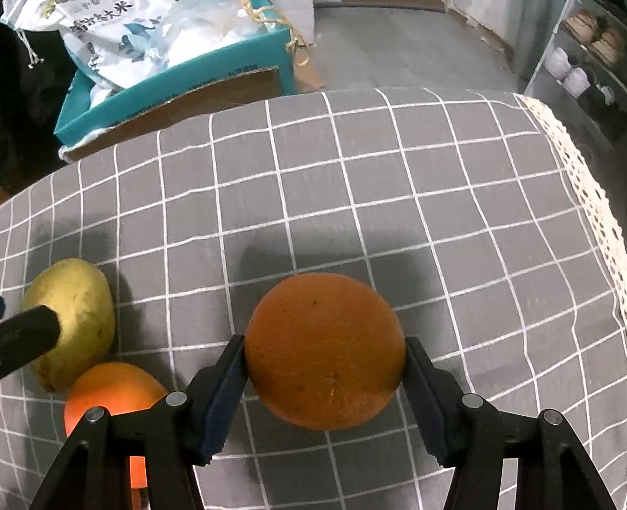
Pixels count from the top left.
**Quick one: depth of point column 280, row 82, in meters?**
Its depth is about 0.360m.

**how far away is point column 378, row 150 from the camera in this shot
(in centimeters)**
Close to 17.9cm.

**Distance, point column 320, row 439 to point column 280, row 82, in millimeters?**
About 409mm, straight-line.

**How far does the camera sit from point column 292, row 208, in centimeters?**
17.6cm or so.

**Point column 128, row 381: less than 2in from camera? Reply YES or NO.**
NO

